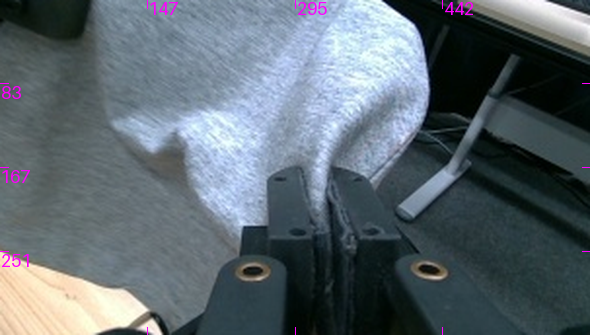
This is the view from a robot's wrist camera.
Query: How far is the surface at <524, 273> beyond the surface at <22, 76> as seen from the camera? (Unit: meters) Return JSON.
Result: {"estimate_m": 1.240}
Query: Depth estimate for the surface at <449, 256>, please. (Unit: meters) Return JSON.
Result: {"estimate_m": 1.407}
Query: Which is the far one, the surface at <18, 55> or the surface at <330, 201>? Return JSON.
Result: {"estimate": "surface at <18, 55>"}
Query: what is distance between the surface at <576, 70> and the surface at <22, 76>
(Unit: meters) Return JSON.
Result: {"estimate_m": 0.936}
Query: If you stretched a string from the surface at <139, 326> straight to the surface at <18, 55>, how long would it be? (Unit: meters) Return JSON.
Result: {"estimate_m": 0.283}
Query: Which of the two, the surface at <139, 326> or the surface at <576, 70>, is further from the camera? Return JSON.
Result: {"estimate": "surface at <576, 70>"}
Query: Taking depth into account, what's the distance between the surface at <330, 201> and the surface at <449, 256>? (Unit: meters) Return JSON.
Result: {"estimate_m": 1.428}
